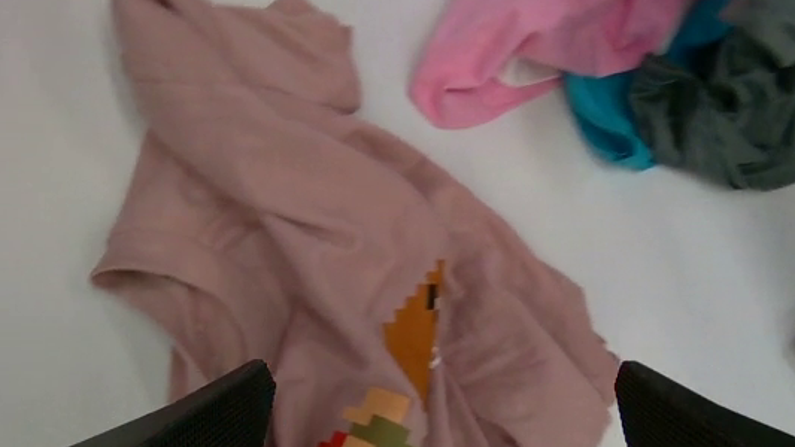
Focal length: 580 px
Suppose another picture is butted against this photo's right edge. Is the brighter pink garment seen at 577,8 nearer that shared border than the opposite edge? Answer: yes
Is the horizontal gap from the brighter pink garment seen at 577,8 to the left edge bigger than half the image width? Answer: yes
